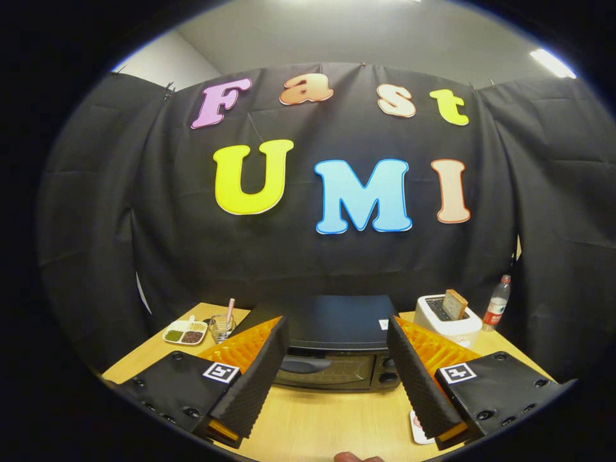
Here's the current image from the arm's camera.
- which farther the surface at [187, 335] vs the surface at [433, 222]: The surface at [433, 222].
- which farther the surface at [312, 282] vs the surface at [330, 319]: The surface at [312, 282].
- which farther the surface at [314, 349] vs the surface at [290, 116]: The surface at [290, 116].
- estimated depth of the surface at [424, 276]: 71.0 cm.
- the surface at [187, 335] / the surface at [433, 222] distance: 102.1 cm.
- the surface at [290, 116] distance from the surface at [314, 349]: 86.2 cm.
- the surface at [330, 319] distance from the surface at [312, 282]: 34.6 cm.
